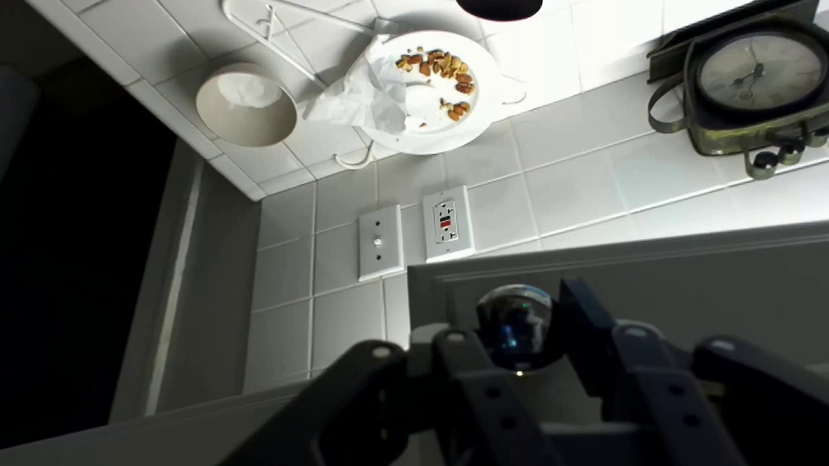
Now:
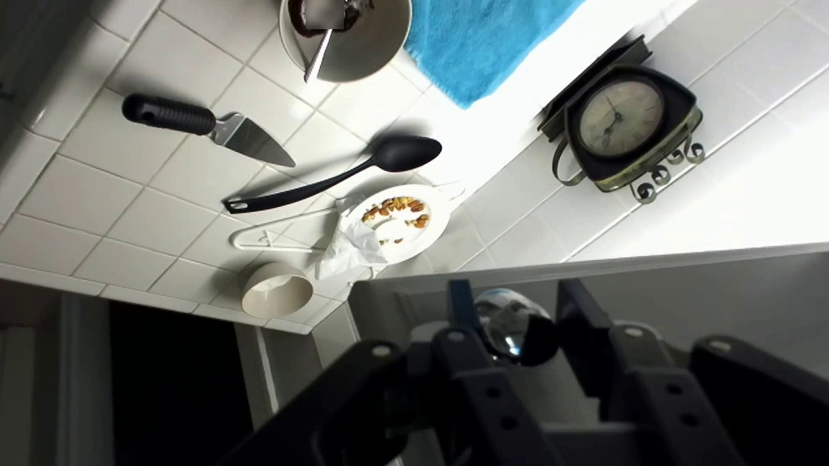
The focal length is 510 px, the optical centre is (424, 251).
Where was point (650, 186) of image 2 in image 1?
[773, 158]
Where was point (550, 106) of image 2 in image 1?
[671, 36]
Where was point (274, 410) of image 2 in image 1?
[173, 270]
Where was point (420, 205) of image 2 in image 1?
[468, 85]
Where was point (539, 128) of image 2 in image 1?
[649, 55]
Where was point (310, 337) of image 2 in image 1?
[258, 208]
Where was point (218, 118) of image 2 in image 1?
out of view
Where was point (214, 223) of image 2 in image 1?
out of view
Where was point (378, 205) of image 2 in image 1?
[424, 54]
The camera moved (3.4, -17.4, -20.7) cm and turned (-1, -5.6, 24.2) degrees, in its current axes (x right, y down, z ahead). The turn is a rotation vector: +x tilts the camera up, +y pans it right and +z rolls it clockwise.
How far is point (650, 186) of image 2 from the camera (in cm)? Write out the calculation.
Same point in image 1: (773, 158)
Lens distortion: small
With the camera's turn undone = (773, 158) rotated by (1, 5.6, -24.2) degrees = (774, -14)
Shift in y = -14 - 186 = -200 px
Pixels from centre = -14 - 251 = -265 px
Depth = (focal length · move down - pixels from centre · move ahead) / shift = (510 · (-17.4) - (-265) · (-20.7)) / (-200) = (-8874 - 5485.5) / (-200) = -14359.5 / (-200) = 71.8 cm
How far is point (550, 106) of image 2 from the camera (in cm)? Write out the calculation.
Same point in image 1: (671, 36)
Lens distortion: small
With the camera's turn undone = (671, 36) rotated by (1, 5.6, -24.2) degrees = (616, -82)
Shift in y = -82 - 106 = -188 px
Pixels from centre = -82 - 251 = -333 px
Depth = (focal length · move down - pixels from centre · move ahead) / shift = (510 · (-17.4) - (-333) · (-20.7)) / (-188) = (-8874 - 6893.1) / (-188) = -15767.1 / (-188) = 83.9 cm
